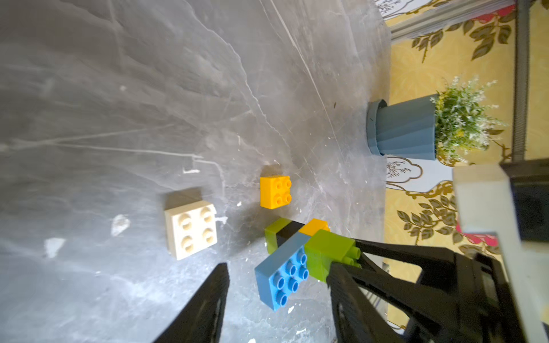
the lime green brick at (283, 222) is the destination; in depth from the camera, the long blue brick at (271, 270) goes farther
The long blue brick at (271, 270) is the target; the vertical direction the yellow lego brick at (275, 186) needs to travel in the image is down.
